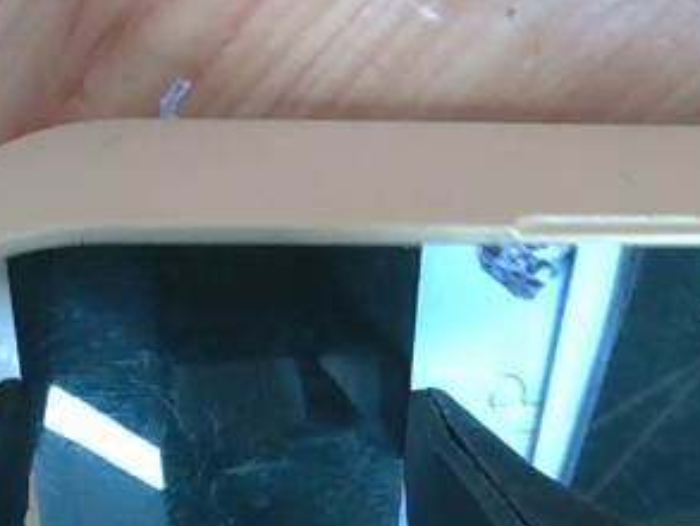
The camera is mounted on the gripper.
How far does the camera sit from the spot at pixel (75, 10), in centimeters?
It's about 13.9 centimeters away.
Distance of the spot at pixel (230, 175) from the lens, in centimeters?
Roughly 12.5 centimeters from the viewpoint.
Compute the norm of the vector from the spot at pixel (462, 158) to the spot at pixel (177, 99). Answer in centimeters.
Looks like 4.2 centimeters.
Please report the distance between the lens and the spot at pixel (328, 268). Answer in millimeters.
Maybe 141 millimeters.
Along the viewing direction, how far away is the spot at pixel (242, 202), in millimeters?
It's roughly 117 millimeters from the lens.
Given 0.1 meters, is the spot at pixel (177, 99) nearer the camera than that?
No
